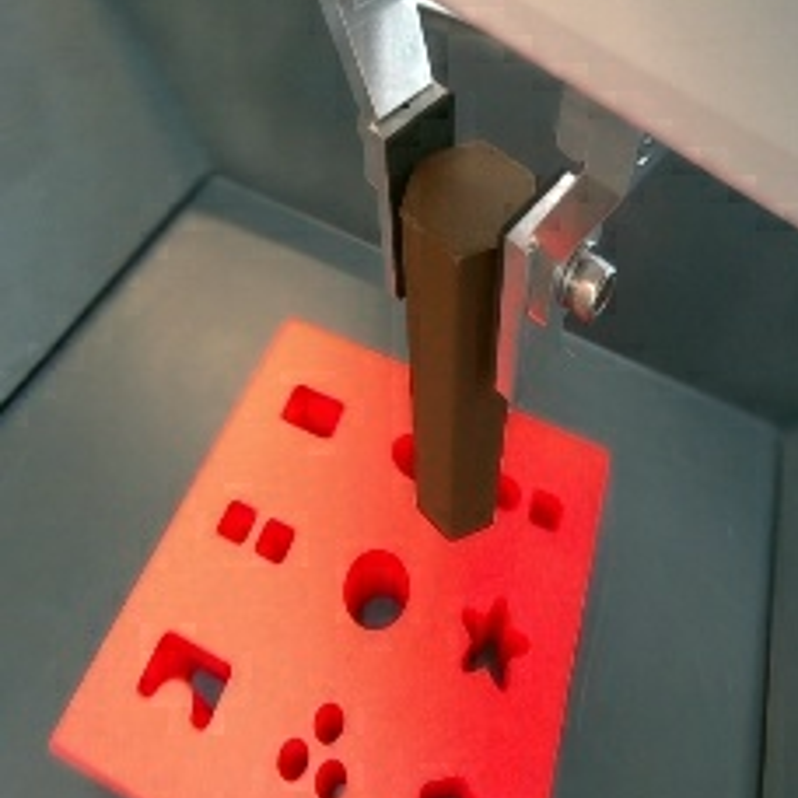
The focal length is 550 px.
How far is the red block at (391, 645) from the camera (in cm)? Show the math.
Physical span ≈ 22.7 cm
Opposite edges: (159, 548), (563, 717)
Span in the image = sqrt((563 - 159)^2 + (717 - 548)^2) = 438 px
Depth = focal length * physical span / span in the image = 550 * 22.7 / 438 = 28.5 cm
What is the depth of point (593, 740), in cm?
31.4
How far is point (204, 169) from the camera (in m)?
0.521
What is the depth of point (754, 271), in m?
0.359
